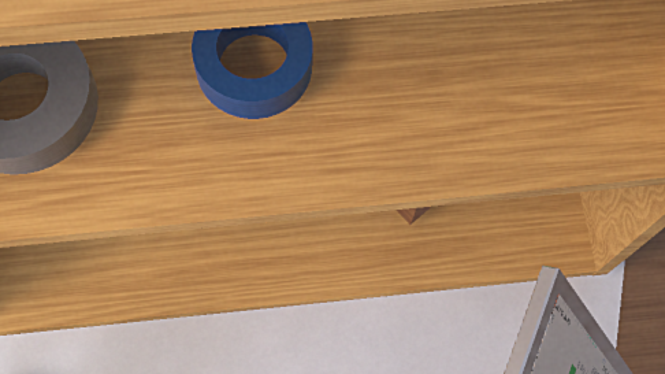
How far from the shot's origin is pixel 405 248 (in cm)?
59.1

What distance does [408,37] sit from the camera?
17.43 inches

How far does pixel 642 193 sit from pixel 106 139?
281mm

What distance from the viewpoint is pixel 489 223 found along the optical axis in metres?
0.599

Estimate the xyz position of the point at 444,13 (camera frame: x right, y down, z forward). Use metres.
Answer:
(0.053, -0.083, 0.448)

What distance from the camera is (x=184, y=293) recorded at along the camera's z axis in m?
0.577

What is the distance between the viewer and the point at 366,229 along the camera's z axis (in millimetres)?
595

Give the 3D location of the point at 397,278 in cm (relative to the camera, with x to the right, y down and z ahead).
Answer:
(4.0, 5.7, 58.5)

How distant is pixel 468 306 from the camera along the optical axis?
590 millimetres

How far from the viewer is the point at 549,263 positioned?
59.1 cm

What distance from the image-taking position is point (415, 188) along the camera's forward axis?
1.370 ft

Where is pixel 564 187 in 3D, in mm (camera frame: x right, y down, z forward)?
(103, 0, 420)

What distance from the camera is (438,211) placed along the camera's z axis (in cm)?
60.0
